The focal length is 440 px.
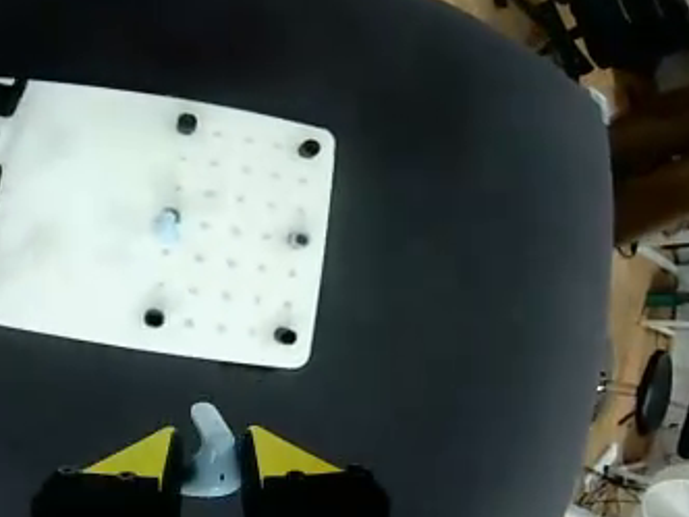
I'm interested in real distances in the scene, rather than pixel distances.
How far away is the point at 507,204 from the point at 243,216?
0.767 feet

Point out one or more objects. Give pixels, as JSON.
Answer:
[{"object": "small pale earbud", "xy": [210, 459]}]

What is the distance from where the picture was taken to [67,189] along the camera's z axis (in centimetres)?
22.0

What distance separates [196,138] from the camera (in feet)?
0.840

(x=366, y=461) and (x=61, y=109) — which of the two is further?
(x=366, y=461)

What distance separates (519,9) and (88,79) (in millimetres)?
1861

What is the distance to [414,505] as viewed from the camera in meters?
0.315

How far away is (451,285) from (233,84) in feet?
0.708

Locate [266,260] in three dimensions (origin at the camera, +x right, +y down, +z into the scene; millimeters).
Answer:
(-48, 1, 269)

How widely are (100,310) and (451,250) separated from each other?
253 millimetres

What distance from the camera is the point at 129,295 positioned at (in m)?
0.233

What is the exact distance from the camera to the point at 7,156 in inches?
8.02

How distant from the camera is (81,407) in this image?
21.9cm

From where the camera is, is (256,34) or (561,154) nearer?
(256,34)

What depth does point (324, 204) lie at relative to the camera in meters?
0.289

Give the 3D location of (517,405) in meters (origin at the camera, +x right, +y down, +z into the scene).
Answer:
(0.165, 0.128, 0.365)

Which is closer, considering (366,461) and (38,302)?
(38,302)

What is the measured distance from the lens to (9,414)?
0.650 feet
